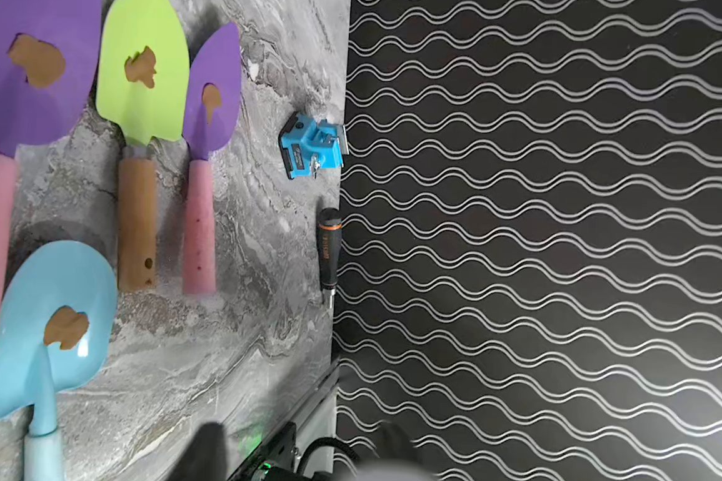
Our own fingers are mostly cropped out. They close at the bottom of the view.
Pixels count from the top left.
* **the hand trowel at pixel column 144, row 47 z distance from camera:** 29 cm
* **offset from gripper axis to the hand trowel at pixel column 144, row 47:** Left 11 cm, up 5 cm
